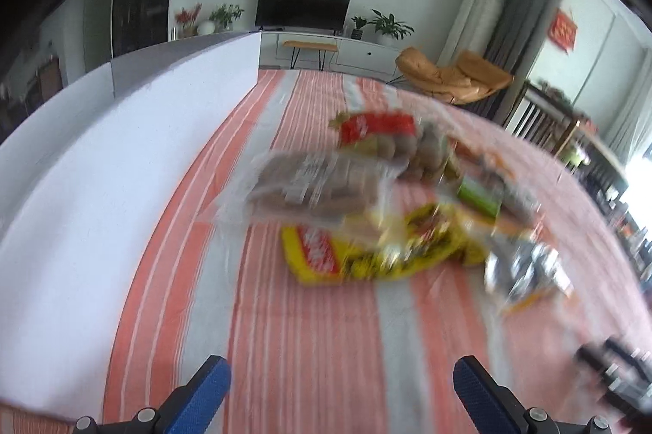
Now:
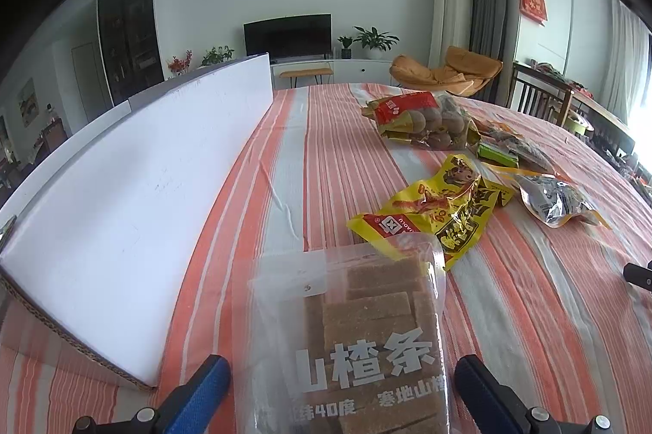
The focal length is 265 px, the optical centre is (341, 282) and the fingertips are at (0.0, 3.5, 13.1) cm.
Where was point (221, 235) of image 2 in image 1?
[158, 271]
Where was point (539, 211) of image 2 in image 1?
[501, 290]
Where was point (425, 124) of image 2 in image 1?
[393, 153]
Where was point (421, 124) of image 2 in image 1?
[389, 152]
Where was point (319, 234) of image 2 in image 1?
[252, 291]
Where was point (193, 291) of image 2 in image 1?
[127, 338]
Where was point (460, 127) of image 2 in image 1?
[437, 163]
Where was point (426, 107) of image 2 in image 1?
[400, 134]
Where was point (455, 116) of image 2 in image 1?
[434, 149]
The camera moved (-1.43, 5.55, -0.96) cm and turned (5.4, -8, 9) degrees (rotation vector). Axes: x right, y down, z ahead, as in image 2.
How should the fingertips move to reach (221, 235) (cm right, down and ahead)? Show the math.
Same point in image 1: (158, 271)
Lens distortion: too large to triangulate
Estimated depth ≈ 16.5 cm
Right of the camera ≈ -8.1 cm
Down from the camera ≈ -3.2 cm
From the fingertips = (right, down, depth) − fingertips = (-8.1, -3.2, 16.5) − (0.0, 3.5, 13.1) = (-8.1, -6.7, 3.4) cm
Between the fingers? no
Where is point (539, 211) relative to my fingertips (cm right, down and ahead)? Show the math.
Same point in image 1: (501, 290)
Lens distortion: too large to triangulate
Estimated depth ≈ 16.3 cm
Right of the camera ≈ 15.8 cm
Down from the camera ≈ -5.6 cm
From the fingertips = (right, down, depth) − fingertips = (15.8, -5.6, 16.3) − (0.0, 3.5, 13.1) = (15.8, -9.1, 3.2) cm
Between the fingers? no
